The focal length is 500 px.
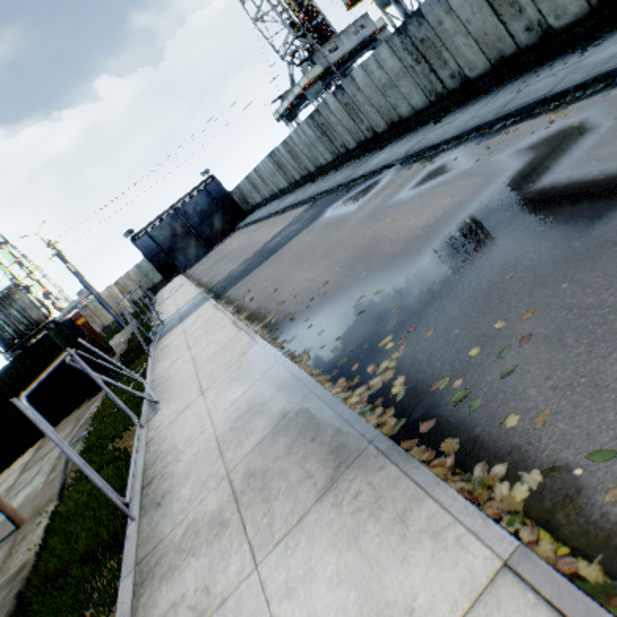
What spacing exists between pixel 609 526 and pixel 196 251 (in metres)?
53.5

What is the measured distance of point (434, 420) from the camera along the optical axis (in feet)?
15.2

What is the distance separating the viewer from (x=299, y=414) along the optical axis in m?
6.19

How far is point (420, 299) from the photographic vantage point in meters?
6.87

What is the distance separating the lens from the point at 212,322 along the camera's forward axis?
15402 millimetres

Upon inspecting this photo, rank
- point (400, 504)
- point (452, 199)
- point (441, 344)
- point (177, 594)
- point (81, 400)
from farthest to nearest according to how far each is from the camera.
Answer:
point (81, 400), point (452, 199), point (441, 344), point (177, 594), point (400, 504)

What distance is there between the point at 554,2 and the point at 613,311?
35.9 ft

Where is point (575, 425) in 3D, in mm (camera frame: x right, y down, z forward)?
(1805, 759, 3536)

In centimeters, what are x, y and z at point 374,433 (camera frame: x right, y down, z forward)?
(60, 108, 477)

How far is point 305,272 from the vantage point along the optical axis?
13.2m

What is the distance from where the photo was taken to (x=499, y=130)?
36.6 ft

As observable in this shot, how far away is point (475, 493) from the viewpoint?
3.69 metres

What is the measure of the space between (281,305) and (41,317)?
21.9 meters

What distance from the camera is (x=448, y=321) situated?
5.85 meters

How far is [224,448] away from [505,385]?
3942 millimetres

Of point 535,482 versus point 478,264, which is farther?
point 478,264

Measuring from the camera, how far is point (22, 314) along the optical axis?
92.9 feet

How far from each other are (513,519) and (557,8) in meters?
12.7

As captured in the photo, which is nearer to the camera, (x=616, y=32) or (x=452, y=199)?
(x=452, y=199)

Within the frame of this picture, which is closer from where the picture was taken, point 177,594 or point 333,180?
point 177,594

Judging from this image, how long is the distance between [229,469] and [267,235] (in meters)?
21.5

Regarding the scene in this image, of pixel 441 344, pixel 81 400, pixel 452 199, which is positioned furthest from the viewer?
pixel 81 400

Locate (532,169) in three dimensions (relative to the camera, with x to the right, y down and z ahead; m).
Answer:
(3.58, -2.24, 7.75)
